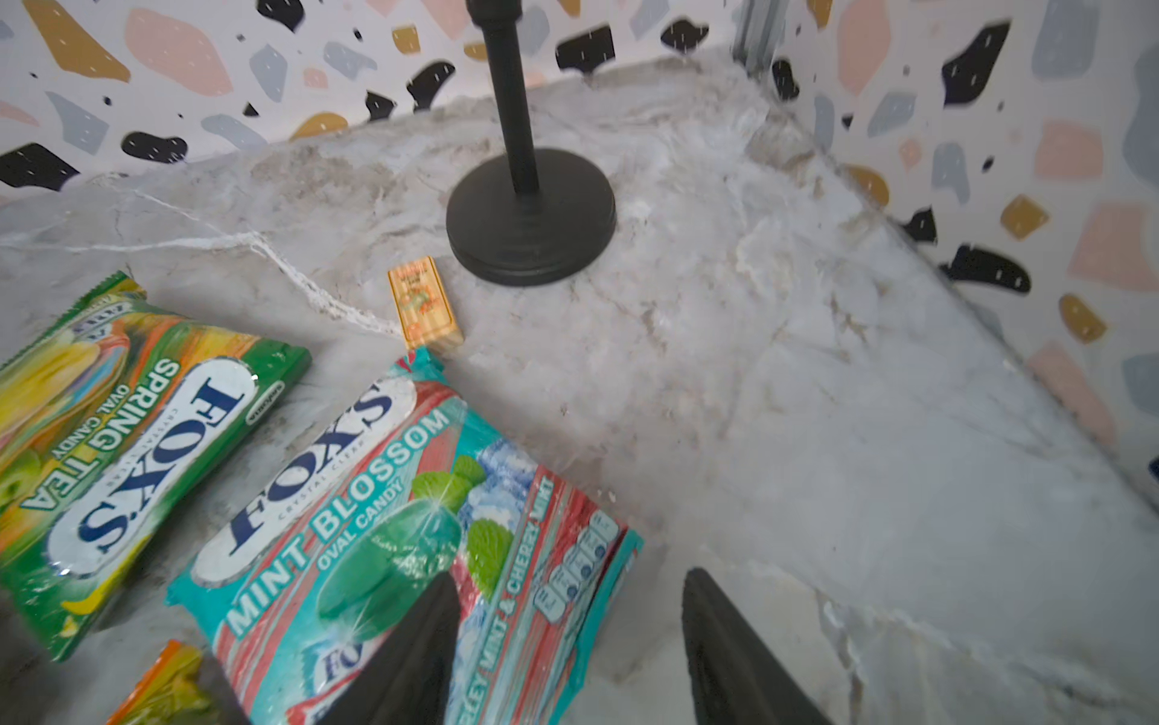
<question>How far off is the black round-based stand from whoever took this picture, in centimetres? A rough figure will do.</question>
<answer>25 centimetres</answer>
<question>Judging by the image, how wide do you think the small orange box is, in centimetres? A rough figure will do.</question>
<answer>3 centimetres</answer>
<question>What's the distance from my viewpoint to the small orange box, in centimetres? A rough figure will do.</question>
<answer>23 centimetres</answer>
